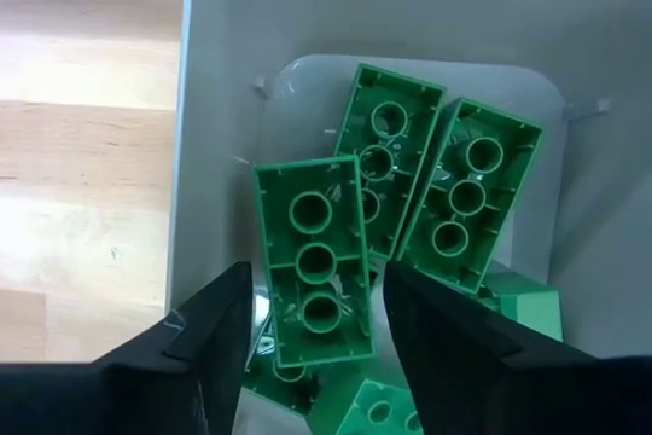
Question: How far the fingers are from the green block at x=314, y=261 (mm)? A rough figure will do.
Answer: 10 mm

